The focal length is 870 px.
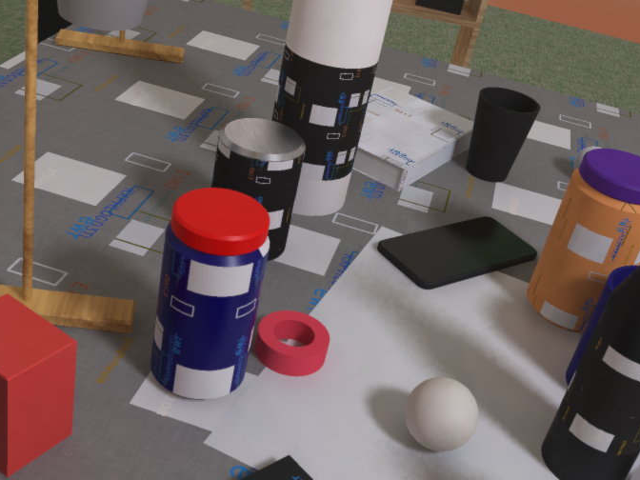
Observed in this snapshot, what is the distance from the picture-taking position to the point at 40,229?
0.75m

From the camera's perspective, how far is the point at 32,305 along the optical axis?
644 mm

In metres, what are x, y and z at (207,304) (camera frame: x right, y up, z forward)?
(-0.073, -0.041, 0.560)

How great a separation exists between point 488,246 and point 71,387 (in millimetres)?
458

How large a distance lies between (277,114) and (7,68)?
0.38 m

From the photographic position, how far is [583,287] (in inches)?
29.28

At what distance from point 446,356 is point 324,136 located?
237 millimetres

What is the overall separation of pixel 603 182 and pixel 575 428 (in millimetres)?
212

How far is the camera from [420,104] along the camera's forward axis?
3.547 feet

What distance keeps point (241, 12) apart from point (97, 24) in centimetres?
73.4

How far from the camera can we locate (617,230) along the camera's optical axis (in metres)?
0.71

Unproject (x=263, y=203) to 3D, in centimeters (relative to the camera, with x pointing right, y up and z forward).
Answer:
(-4.7, 3.1, 72.8)

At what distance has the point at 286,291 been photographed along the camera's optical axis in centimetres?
74.1

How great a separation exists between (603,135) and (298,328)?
674 millimetres

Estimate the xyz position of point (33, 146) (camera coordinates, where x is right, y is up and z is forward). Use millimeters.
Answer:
(-192, 63, 580)

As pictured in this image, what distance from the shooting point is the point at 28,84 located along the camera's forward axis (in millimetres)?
555

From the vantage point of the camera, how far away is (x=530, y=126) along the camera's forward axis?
3.162ft

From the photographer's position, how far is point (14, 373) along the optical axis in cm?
48.6
